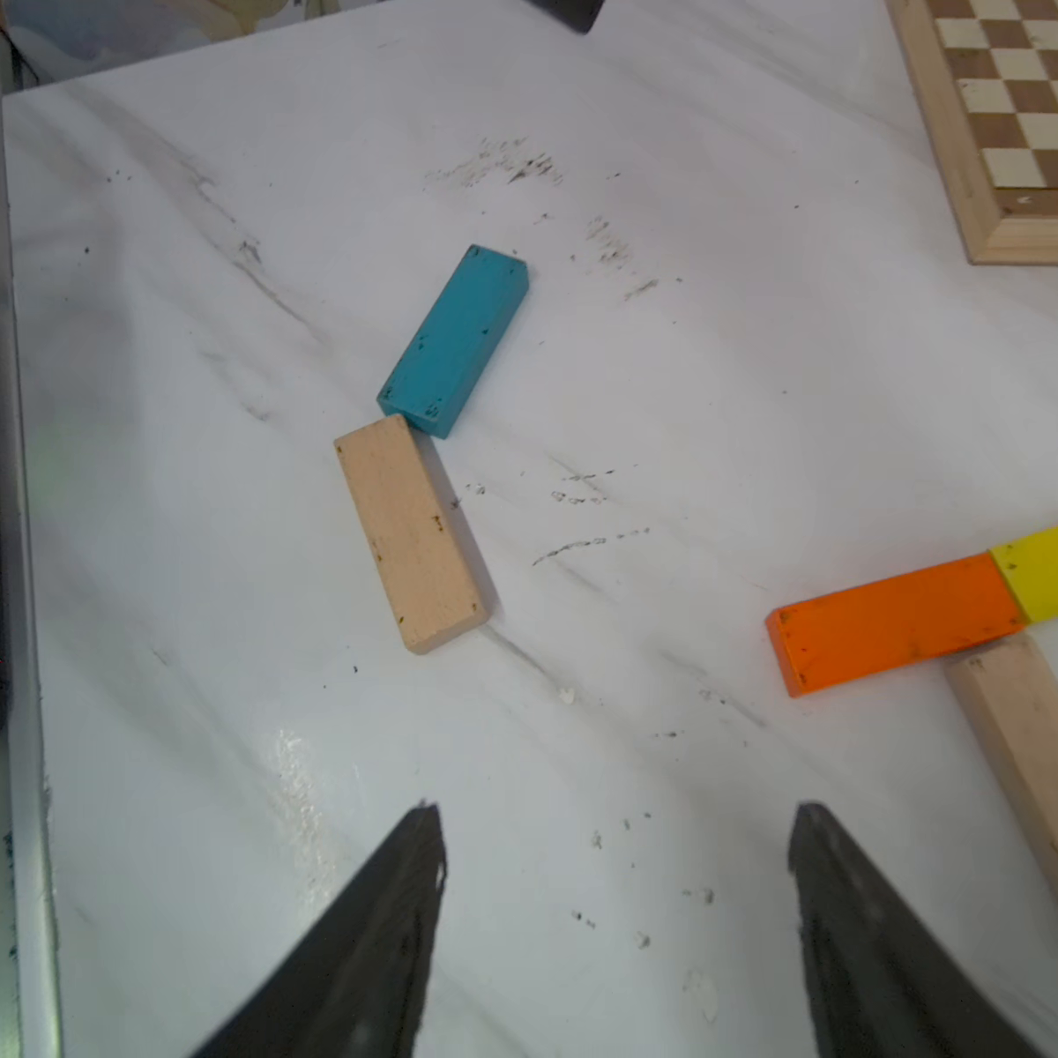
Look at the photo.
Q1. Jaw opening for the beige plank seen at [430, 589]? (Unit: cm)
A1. 3.0 centimeters.

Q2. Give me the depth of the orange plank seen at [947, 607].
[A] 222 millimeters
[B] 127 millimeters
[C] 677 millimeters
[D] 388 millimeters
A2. [A]

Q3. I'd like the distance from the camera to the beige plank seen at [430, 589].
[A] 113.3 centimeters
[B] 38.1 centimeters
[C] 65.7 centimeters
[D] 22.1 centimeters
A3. [D]

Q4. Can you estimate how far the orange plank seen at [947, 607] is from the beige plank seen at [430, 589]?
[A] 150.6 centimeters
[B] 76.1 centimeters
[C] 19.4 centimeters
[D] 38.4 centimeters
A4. [C]

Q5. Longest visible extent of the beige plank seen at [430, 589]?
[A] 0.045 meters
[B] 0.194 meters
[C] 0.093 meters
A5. [C]

